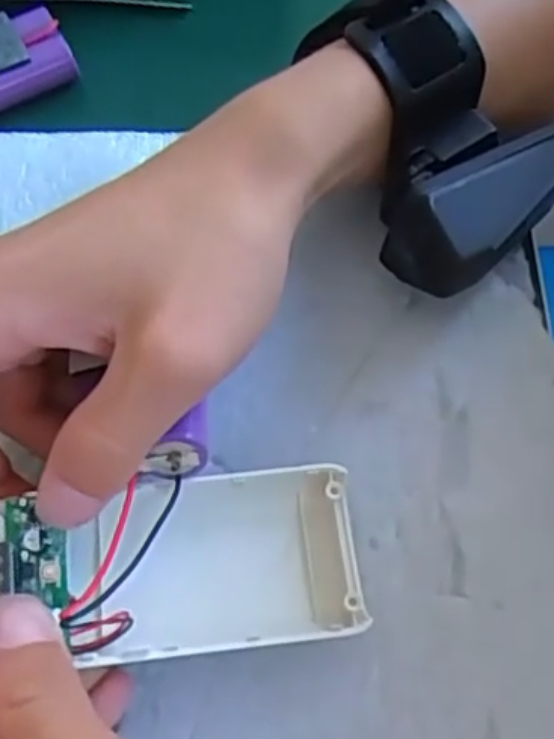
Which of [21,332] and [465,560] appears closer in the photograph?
[21,332]

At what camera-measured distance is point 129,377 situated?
19.7cm

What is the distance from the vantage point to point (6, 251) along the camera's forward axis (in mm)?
203

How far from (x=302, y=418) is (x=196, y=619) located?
6.7cm

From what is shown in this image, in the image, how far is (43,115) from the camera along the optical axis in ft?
1.08

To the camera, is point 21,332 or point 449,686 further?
point 449,686

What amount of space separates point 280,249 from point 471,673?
0.394ft

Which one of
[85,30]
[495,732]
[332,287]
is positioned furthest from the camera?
[85,30]

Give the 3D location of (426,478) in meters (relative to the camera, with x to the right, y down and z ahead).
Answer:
(0.043, 0.030, 0.250)

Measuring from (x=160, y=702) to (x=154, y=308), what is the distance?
10.3cm

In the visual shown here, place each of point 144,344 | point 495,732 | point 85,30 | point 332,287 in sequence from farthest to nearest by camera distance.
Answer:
point 85,30 > point 332,287 > point 495,732 > point 144,344

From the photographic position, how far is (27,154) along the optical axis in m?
0.30

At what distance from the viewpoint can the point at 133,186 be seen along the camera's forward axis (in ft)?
0.70

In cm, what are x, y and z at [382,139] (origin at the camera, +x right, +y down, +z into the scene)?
(3.1, -6.8, 24.4)

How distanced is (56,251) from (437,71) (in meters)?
0.12

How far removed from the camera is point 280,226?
214mm

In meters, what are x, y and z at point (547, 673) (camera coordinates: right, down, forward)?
(0.069, 0.077, 0.229)

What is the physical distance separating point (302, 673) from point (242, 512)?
43 mm

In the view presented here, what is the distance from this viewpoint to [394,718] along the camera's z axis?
0.744ft

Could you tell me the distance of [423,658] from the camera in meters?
0.23

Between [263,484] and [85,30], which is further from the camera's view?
[85,30]

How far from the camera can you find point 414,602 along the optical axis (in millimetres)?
238

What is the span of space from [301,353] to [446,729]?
0.363 feet
